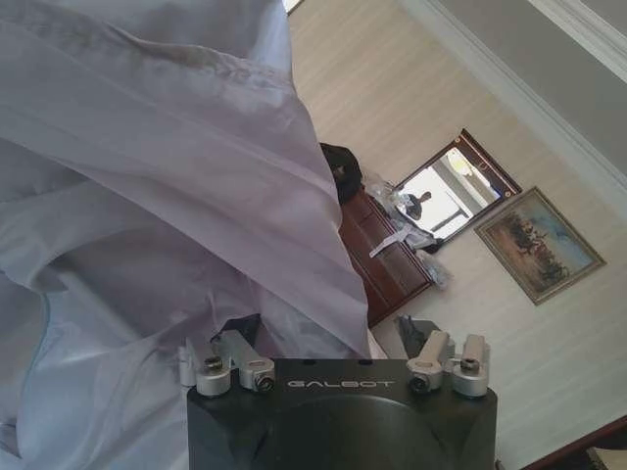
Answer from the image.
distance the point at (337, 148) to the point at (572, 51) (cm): 172.9
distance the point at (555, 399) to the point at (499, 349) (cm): 54.9
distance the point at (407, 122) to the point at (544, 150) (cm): 121.5
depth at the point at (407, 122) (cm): 371.9
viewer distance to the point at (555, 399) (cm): 305.1
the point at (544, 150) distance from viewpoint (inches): 128.2
